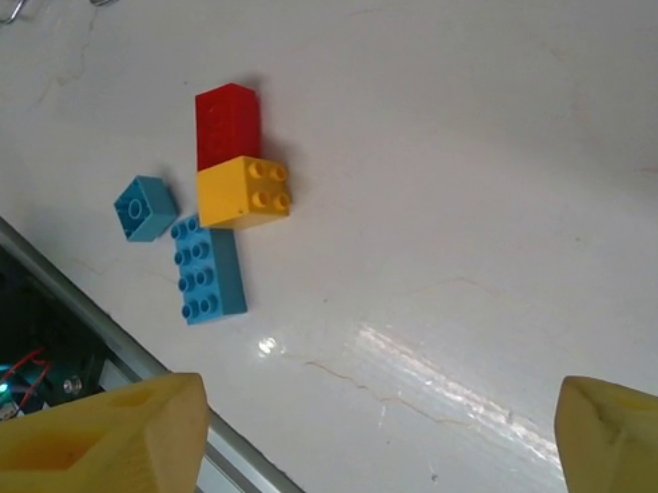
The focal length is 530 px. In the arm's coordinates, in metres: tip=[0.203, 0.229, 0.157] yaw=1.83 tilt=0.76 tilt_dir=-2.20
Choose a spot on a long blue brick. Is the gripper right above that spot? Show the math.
Long blue brick: at (209, 270)
Going straight down, the gripper lands at: (560, 323)
Gap right in the image ≈ -0.191 m
Gap up in the image ≈ 0.020 m
Image right, in the arm's axes = (cos(yaw), sin(yaw)) = (cos(1.83), sin(1.83)) = (-0.256, 0.967)
Image up, in the arm's axes = (-sin(yaw), cos(yaw)) = (-0.967, -0.256)
Move = gap right × image right + gap up × image up = -0.191 × (-0.256, 0.967) + 0.020 × (-0.967, -0.256) = (0.030, -0.190) m
New position = tip + move = (0.203, 0.229) + (0.030, -0.190) = (0.233, 0.039) m
Distance to move = √(0.030² + (-0.190)²) = 0.192 m
Lined up (within 0.02 m)? 0.192 ≥ 0.02, so no
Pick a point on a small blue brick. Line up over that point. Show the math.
Small blue brick: at (146, 207)
Going straight down, the gripper lands at: (560, 323)
Gap right in the image ≈ -0.252 m
Gap up in the image ≈ 0.059 m
Image right, in the arm's axes = (cos(yaw), sin(yaw)) = (cos(1.83), sin(1.83)) = (-0.256, 0.967)
Image up, in the arm's axes = (-sin(yaw), cos(yaw)) = (-0.967, -0.256)
Move = gap right × image right + gap up × image up = -0.252 × (-0.256, 0.967) + 0.059 × (-0.967, -0.256) = (0.007, -0.259) m
New position = tip + move = (0.203, 0.229) + (0.007, -0.259) = (0.210, -0.030) m
Distance to move = √(0.007² + (-0.259)²) = 0.259 m
Lined up already (within 0.02 m)? 0.259 ≥ 0.02, so no
